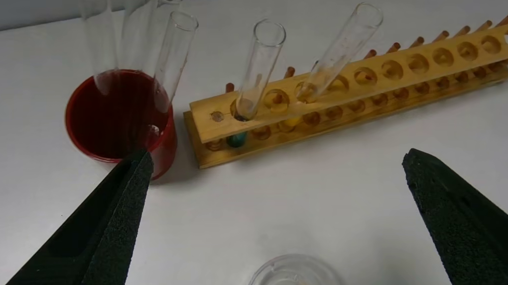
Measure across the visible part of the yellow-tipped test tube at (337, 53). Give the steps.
True size ≈ 1.8 cm
Opposite edges: (329, 47), (349, 61)
Size in pixels = sqrt((349 - 329)^2 + (61 - 47)^2) = 24 px
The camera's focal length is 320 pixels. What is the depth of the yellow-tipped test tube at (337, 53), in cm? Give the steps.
Distance from the camera = focal length * true size / size in pixels = 320 * 1.8 / 24 = 24.0 cm
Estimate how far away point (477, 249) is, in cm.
8.1
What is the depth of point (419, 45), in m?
0.313
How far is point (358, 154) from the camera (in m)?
0.372
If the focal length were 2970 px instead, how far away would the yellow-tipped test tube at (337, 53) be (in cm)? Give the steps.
Distance from the camera = focal length * true size / size in pixels = 2970 * 1.8 / 24 = 222.8 cm
